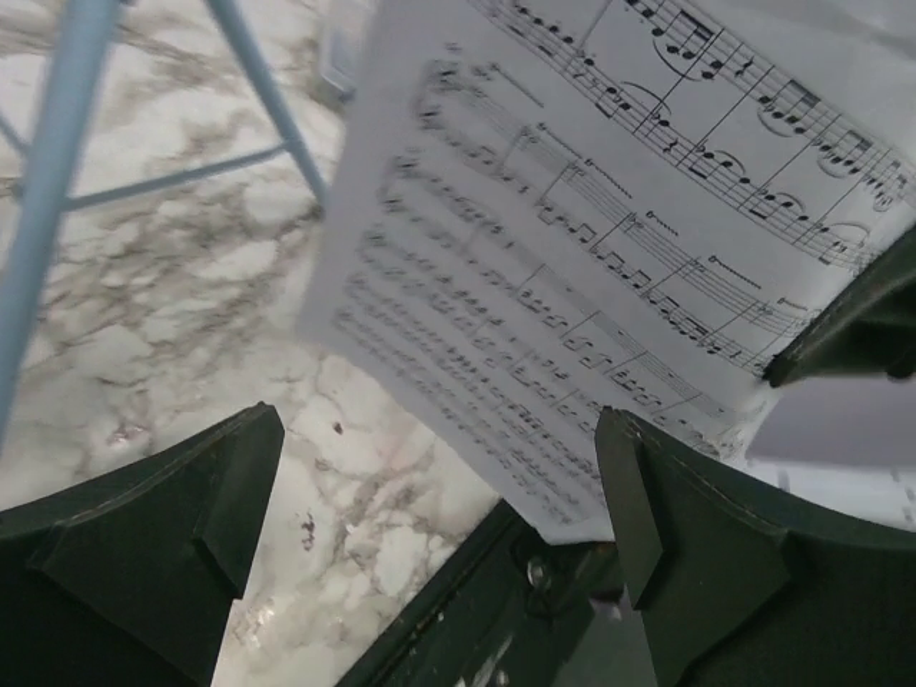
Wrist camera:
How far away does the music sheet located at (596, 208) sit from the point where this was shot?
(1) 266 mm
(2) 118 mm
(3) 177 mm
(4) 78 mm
3
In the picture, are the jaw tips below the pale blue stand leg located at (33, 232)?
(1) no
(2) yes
2
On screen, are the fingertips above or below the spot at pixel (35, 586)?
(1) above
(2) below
1
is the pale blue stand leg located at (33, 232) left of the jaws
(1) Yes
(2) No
1
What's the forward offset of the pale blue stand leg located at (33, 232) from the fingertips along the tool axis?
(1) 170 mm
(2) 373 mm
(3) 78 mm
3
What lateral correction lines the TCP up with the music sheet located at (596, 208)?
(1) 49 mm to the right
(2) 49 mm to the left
1
